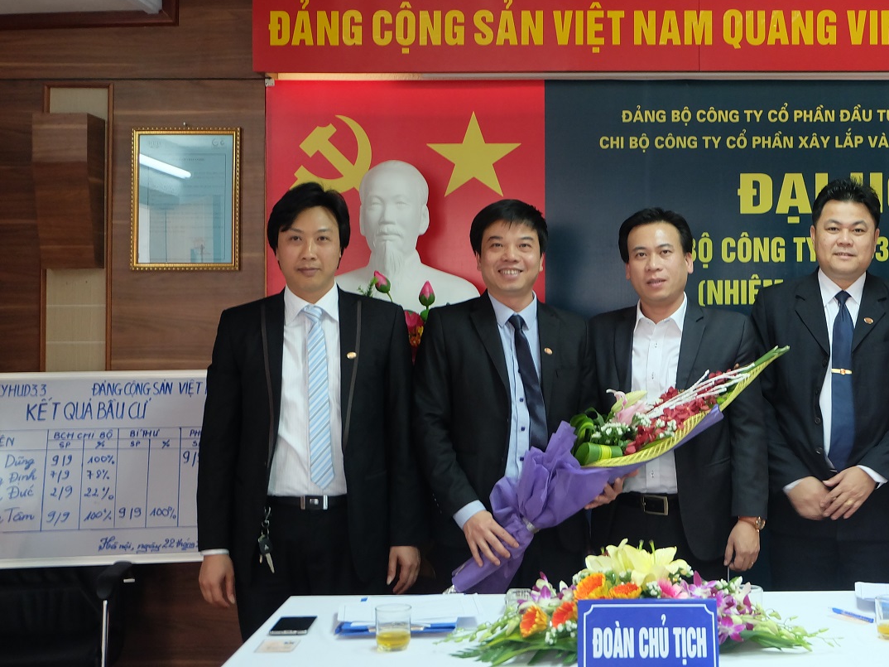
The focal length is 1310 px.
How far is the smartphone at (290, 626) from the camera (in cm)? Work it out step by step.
Opposite edges: (269, 634), (316, 616)
Physical size parallel to the image plane ≈ 10.1 cm
Apparent size = √((316 − 269)² + (634 − 616)²) = 50 px
Distance from the camera = focal length × physical size ÷ apparent size = 1310 × 10.1 ÷ 50 = 264.6 cm
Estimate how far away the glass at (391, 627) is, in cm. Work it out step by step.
Opposite edges: (393, 602), (393, 651)
Physical size parallel to the image plane ≈ 8.7 cm
Apparent size = 651 − 602 = 49 px
Distance from the camera = focal length × physical size ÷ apparent size = 1310 × 8.7 ÷ 49 = 232.6 cm
